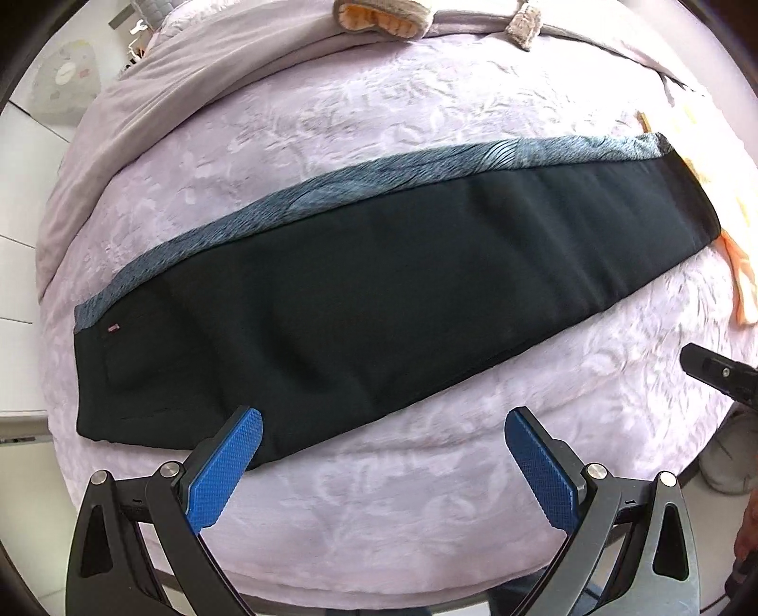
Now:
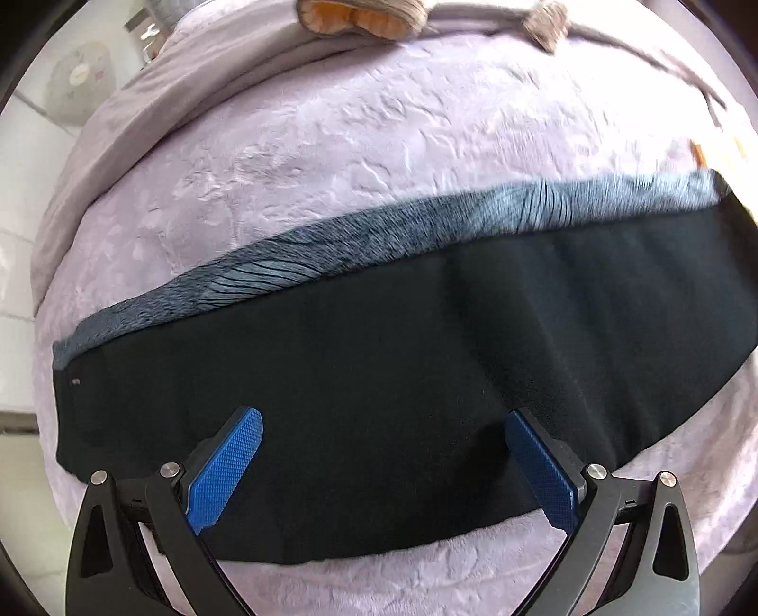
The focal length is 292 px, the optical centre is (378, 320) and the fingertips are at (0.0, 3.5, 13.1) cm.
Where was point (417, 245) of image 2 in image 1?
[452, 172]
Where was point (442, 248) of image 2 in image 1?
[468, 175]
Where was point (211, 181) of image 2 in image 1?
[272, 136]
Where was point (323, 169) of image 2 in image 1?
[373, 128]
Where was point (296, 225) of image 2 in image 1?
[363, 161]
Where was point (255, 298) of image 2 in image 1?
[340, 207]
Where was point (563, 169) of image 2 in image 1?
[538, 132]
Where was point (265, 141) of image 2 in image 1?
[320, 107]
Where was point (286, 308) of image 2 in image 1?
[363, 215]
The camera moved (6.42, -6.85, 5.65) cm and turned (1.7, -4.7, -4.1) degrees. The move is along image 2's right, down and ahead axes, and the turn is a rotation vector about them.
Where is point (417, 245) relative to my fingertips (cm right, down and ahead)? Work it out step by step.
Same point in image 1: (452, 172)
Lens distortion: too large to triangulate
Depth by eye ~ 15.9 cm
Right of the camera = (x - centre x) * depth / focal length = (417 - 378) * 15.9 / 292 = 2.1 cm
Down from the camera = (y - centre y) * depth / focal length = (245 - 320) * 15.9 / 292 = -4.1 cm
Offset = (right, down, depth) - fingertips = (2.1, -4.1, 15.9) - (0.0, 3.5, 13.1) = (2.1, -7.6, 2.8) cm
Would the fingertips close on that exact spot? no
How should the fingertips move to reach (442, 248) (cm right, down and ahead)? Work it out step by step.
Same point in image 1: (468, 175)
Lens distortion: too large to triangulate
Depth by eye ~ 15.7 cm
Right of the camera ~ 3.6 cm
Down from the camera ~ -4.0 cm
Offset = (right, down, depth) - fingertips = (3.6, -4.0, 15.7) - (0.0, 3.5, 13.1) = (3.6, -7.5, 2.6) cm
Would the fingertips close on that exact spot? no
